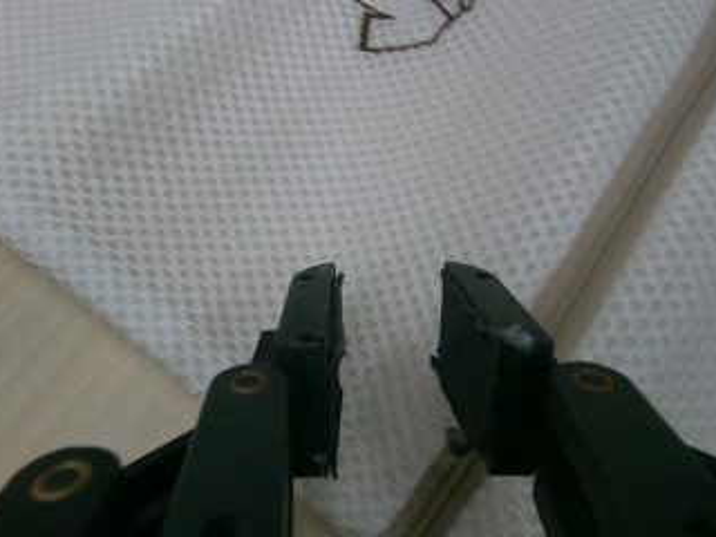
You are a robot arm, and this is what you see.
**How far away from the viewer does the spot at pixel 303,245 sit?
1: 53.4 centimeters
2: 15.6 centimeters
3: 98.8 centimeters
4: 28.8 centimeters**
2: 15.6 centimeters

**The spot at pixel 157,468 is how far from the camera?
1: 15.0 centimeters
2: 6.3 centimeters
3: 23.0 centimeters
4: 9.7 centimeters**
2: 6.3 centimeters

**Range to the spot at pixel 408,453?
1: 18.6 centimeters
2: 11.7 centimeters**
2: 11.7 centimeters

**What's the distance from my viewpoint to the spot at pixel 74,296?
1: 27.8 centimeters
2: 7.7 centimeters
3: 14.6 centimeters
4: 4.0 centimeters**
3: 14.6 centimeters

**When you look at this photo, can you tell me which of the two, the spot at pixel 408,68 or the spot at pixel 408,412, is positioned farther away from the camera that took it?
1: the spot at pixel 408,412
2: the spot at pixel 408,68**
2: the spot at pixel 408,68

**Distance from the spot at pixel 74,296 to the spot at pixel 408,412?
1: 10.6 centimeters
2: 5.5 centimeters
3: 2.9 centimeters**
1: 10.6 centimeters

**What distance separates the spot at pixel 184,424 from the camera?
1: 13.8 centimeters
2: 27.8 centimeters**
1: 13.8 centimeters

